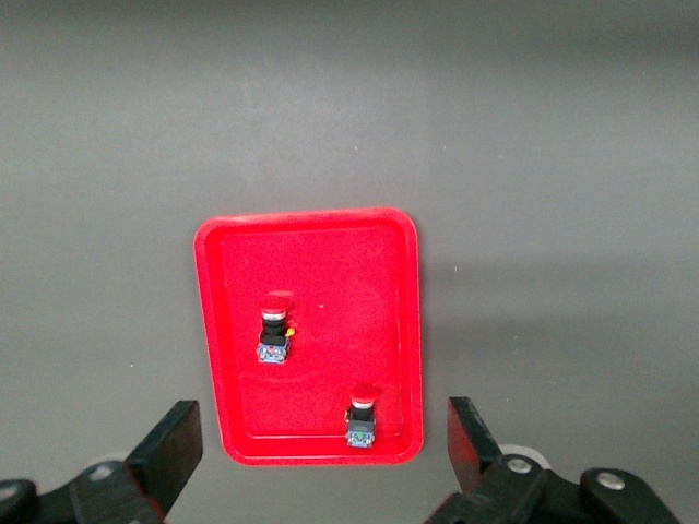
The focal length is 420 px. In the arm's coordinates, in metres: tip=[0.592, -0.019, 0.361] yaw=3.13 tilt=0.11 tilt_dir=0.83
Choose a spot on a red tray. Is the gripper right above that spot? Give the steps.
Red tray: at (345, 264)
Spot straight below the gripper: (366, 265)
Gap right in the image ≈ -0.026 m
Gap up in the image ≈ 0.002 m
Image right, in the arm's axes = (cos(yaw), sin(yaw)) = (cos(3.13), sin(3.13)) = (-1.000, 0.012)
Image up, in the arm's axes = (-sin(yaw), cos(yaw)) = (-0.012, -1.000)
Move = gap right · image right + gap up · image up = -0.026 · (-1.000, 0.012) + 0.002 · (-0.012, -1.000) = (0.026, -0.002) m
New position = tip + move = (0.592, -0.019) + (0.026, -0.002) = (0.618, -0.021) m
Distance to move = √(0.026² + (-0.002)²) = 0.026 m
Lined up (within 0.02 m)? 0.026 ≥ 0.02, so no
